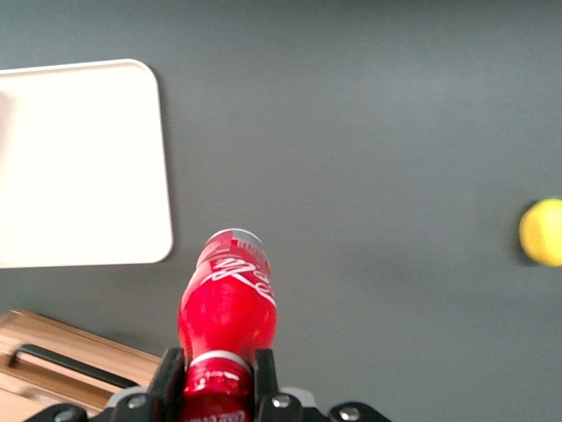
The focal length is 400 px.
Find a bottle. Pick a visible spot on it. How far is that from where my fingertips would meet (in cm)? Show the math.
Where the fingertips would meet: pixel (213, 370), depth: about 15.5 cm
Bottle: pixel (228, 311), depth: about 17.8 cm
Forward = object depth - fingertip depth = 17.8 - 15.5 = 2.3 cm
Right of the fingertips: about 0.5 cm
Down from the fingertips: about -1.9 cm
Straight-line distance = sqrt(forward^2 + right^2 + down^2) = sqrt(2.3^2 + 0.5^2 + (-1.9)^2) = 3.0 cm
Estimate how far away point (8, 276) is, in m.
0.580
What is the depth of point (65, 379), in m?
0.450
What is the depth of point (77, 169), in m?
0.543
